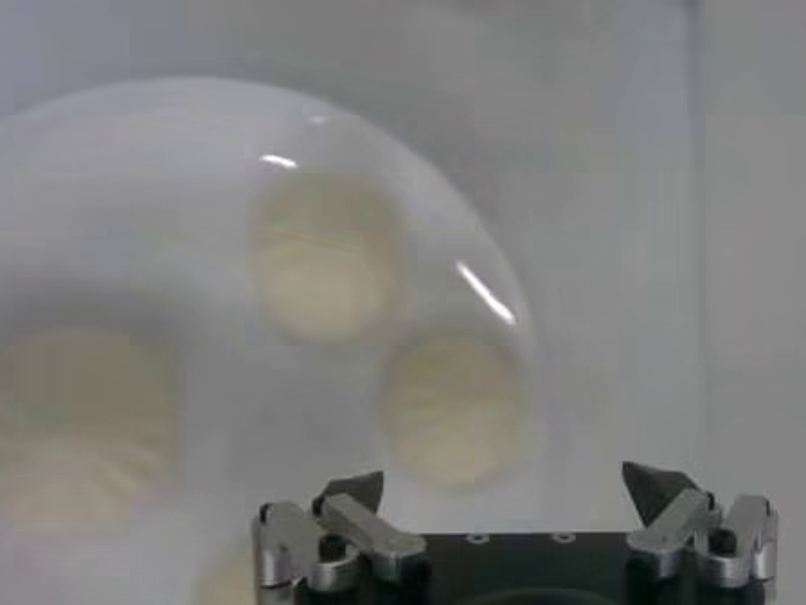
Could you estimate how far the buns is from the camera? Use centimeters. A rough figure will do. Digits only.
Answer: 34
Width across one of the buns, please. Use centimeters. A rough figure will do. Digits only.
Answer: 9
